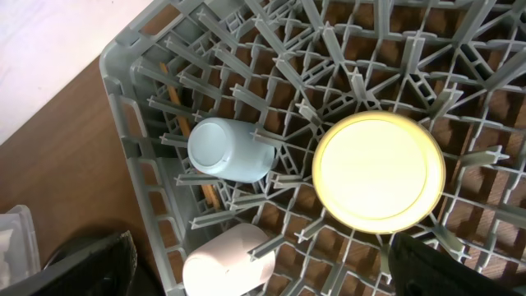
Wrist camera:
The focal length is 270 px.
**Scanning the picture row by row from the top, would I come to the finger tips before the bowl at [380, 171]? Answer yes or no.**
No.

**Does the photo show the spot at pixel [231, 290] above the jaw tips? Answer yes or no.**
No.

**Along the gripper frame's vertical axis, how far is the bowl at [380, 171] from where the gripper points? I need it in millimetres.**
37 down

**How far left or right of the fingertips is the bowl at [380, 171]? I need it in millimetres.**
97 to the right

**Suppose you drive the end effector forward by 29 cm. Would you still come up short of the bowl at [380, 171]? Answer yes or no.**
No.

